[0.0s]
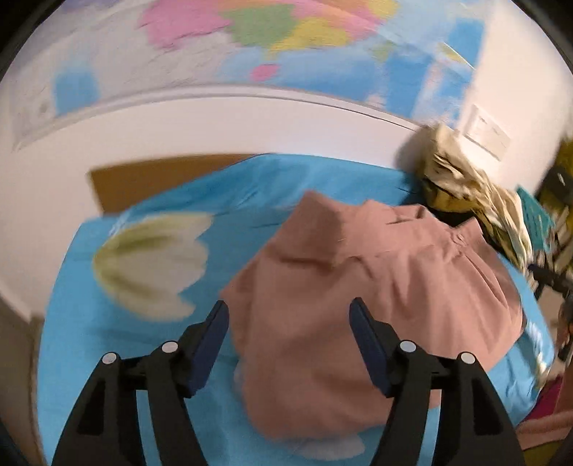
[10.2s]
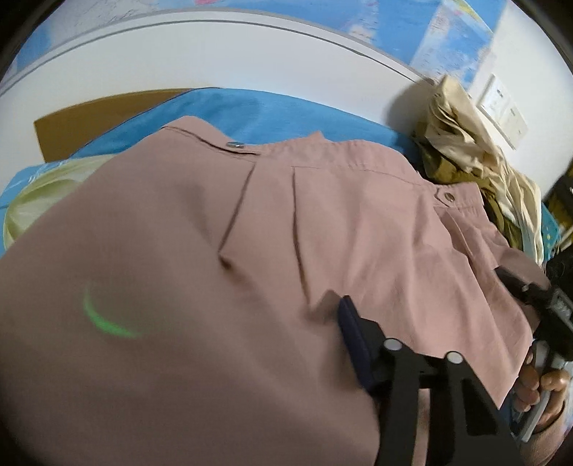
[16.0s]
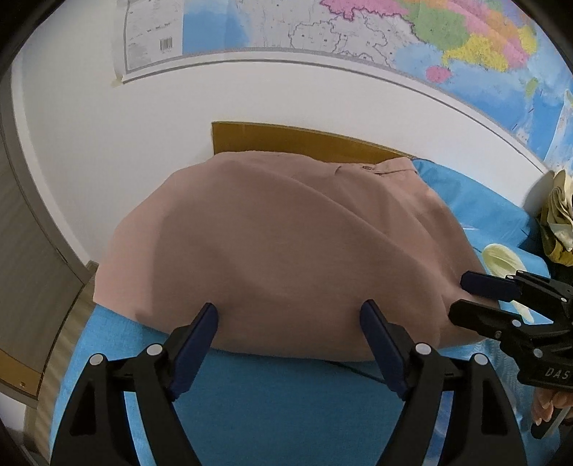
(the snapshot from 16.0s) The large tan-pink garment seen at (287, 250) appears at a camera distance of 13 centimetres.
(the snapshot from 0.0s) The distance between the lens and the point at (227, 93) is 26 centimetres.
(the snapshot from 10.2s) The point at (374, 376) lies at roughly 6 centimetres from the camera.
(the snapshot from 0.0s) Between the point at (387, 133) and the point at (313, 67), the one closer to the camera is the point at (313, 67).
